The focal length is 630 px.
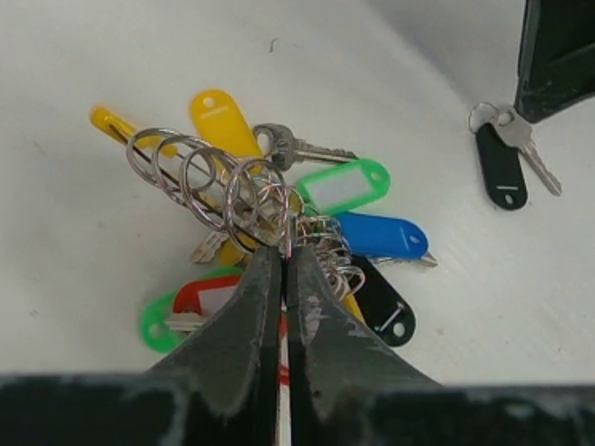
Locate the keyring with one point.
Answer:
(237, 189)

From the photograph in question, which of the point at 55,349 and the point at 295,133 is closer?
the point at 55,349

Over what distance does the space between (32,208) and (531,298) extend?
228 millimetres

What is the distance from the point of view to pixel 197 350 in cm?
8.7

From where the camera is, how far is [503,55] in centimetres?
34.3

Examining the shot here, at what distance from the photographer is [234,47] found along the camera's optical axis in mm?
304

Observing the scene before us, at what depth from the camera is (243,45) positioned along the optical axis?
0.306m

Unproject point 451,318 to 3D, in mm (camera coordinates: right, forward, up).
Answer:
(70, 285, -43)

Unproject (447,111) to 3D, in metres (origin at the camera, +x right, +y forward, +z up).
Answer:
(0.078, 0.321, 0.058)

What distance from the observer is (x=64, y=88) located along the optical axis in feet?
0.909

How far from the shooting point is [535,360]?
0.289 meters

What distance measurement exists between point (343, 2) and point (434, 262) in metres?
0.147

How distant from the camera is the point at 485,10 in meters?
0.350

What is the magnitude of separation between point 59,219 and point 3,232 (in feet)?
0.072

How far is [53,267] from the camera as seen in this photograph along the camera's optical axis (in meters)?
0.252

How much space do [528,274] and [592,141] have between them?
0.092m

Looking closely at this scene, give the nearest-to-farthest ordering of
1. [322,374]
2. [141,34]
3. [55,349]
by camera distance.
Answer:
1. [322,374]
2. [55,349]
3. [141,34]

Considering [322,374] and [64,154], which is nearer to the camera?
[322,374]
